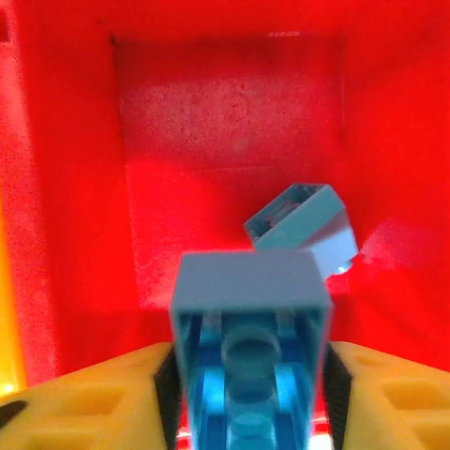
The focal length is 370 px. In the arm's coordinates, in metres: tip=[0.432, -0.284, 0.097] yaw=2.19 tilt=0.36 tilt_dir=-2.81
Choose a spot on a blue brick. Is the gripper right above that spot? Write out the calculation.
Blue brick: at (251, 292)
Going straight down, the gripper lands at: (253, 359)
Offset right in the picture ≈ -0.002 m
Offset up in the picture ≈ 0.023 m
Picture right, in the arm's axes = (cos(yaw), sin(yaw)) = (cos(2.19), sin(2.19)) = (-0.580, 0.814)
Picture up, in the arm's axes = (-sin(yaw), cos(yaw)) = (-0.814, -0.580)
Move = offset right · picture right + offset up · picture up = -0.002 · (-0.580, 0.814) + 0.023 · (-0.814, -0.580) = (-0.018, -0.015) m
New position = tip + move = (0.432, -0.284) + (-0.018, -0.015) = (0.414, -0.299) m
Distance to move = √((-0.018)² + (-0.015)²) = 0.023 m
Lined up (within 0.02 m)? 0.023 ≥ 0.02, so no
